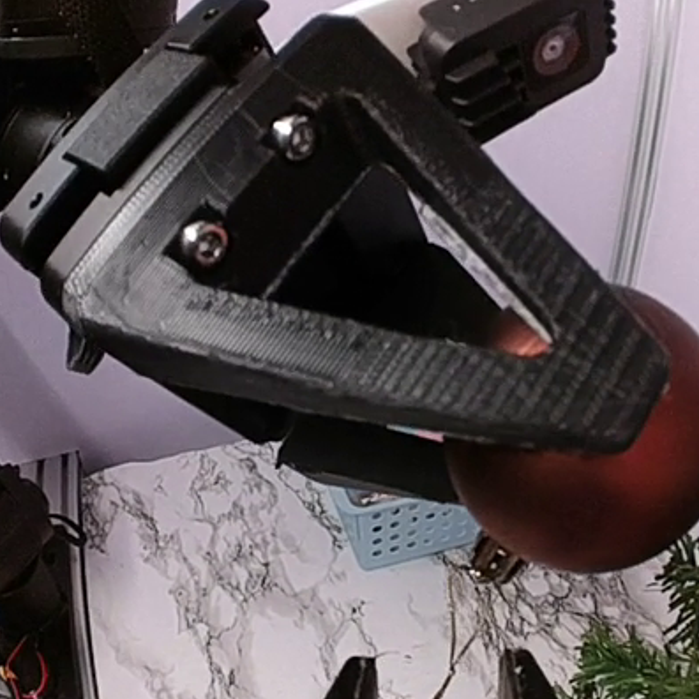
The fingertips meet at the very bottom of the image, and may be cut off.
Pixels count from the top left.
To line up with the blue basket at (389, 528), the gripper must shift left.
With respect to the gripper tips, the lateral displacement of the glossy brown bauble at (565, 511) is 0.7 in to the right.
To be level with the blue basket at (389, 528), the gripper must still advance 12.3 in.
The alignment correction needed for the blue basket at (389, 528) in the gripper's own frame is 1.3 in to the left and 9.2 in down.
